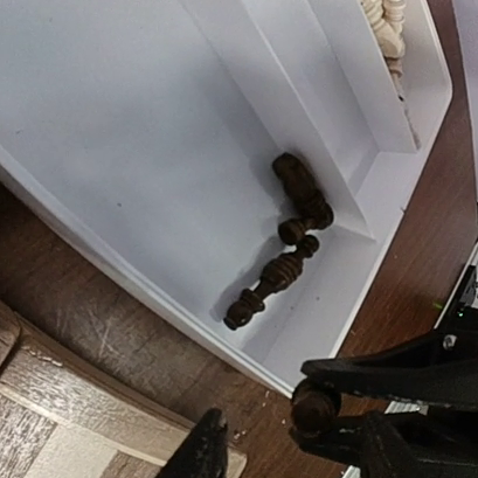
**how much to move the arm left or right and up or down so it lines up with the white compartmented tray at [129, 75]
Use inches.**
left: 2.6 inches, up: 3.3 inches

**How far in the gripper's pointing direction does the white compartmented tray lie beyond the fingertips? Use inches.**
3.4 inches

